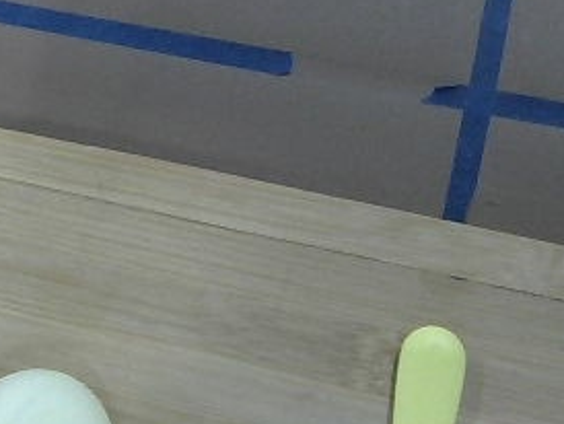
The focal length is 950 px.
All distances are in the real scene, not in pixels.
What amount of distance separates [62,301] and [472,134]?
16.7 centimetres

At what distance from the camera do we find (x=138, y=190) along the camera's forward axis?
36.0 centimetres

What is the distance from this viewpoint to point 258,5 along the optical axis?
37.6 centimetres

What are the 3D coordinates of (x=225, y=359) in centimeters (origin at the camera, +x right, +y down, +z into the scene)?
(-2.1, 5.4, 35.3)

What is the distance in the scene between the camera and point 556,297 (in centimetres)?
34.3

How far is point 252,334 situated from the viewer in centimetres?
35.3

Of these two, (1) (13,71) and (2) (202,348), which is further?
(1) (13,71)

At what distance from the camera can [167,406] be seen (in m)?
0.353

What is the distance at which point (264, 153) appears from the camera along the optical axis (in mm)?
371

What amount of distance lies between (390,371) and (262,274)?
0.056 meters

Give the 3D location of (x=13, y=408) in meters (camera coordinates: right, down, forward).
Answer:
(-0.093, 0.068, 0.328)

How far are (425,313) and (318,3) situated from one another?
0.126m

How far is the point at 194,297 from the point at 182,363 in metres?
0.024

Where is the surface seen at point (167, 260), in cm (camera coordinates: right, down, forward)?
(-4.3, 1.8, 35.8)

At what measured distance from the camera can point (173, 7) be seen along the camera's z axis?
0.379m

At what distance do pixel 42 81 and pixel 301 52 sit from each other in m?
0.107

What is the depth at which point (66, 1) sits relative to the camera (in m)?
0.383

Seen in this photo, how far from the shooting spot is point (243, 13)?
37.6cm

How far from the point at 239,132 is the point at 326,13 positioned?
0.191ft

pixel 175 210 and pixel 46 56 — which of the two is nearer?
pixel 175 210
